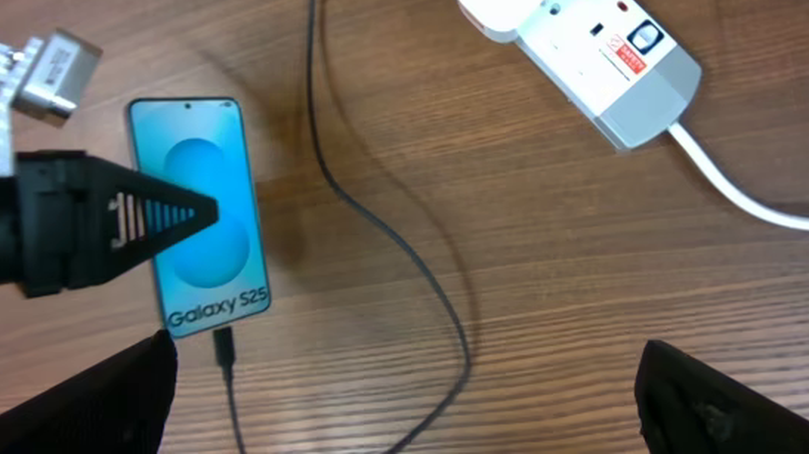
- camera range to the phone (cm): 29.8
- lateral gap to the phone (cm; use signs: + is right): -13.6
